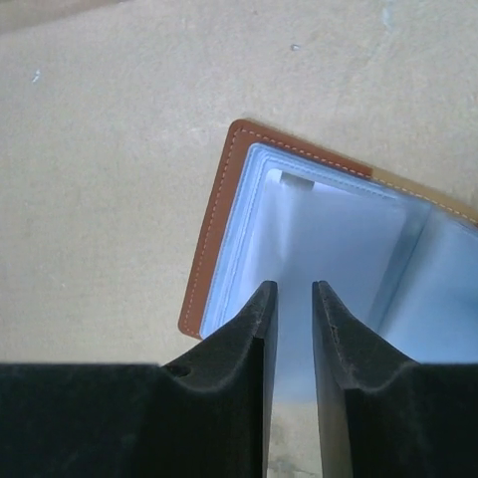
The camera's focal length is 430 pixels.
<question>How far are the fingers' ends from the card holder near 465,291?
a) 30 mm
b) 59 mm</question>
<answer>b</answer>
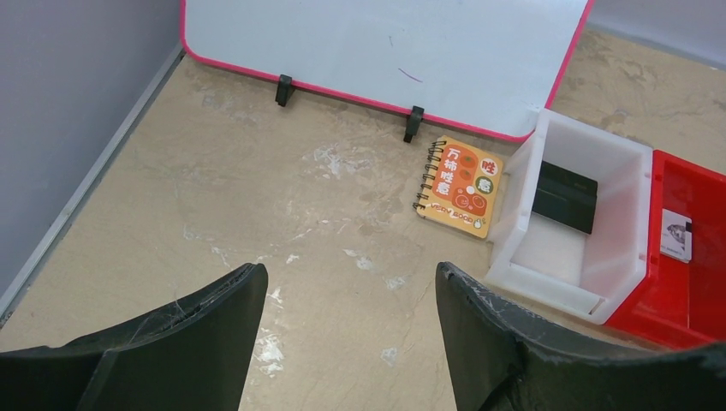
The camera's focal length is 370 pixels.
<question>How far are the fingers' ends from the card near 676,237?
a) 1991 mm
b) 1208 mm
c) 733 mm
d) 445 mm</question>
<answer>d</answer>
